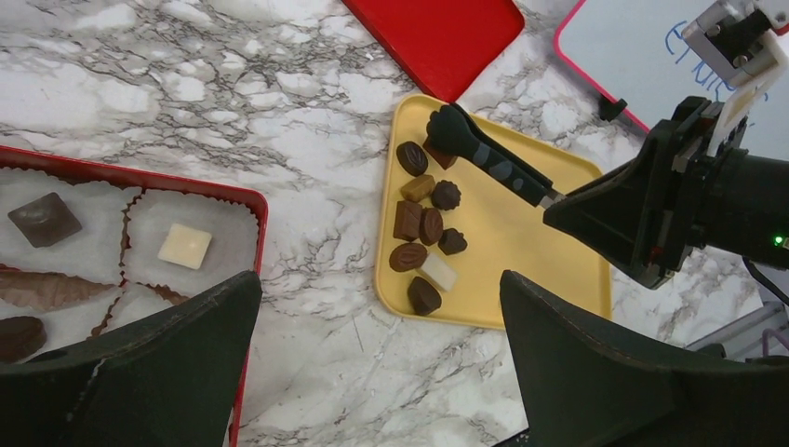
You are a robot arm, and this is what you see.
Q: fingertips to the red box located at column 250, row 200, forward component along the gripper's pointing direction only?
A: 4.7 inches
Q: Please estimate how far the dark square located at column 44, row 218 lies ahead of the gripper tips along its pointing axis.
A: 3.2 inches
Q: Quick check: fingertips to the tray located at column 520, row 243, along the approach axis, how far?
A: 7.5 inches
Q: How far away from the fingertips is the white square located at column 185, row 246?
A: 7.5 inches
Q: What lateral correction lines the TCP up with the tray?
A: Right: 5.7 inches
Q: Does aligning the hand with the red box involve moving right?
A: No
Q: L/R offset to the dark square located at column 44, row 218 from the tips?
A: Left: 8.3 inches
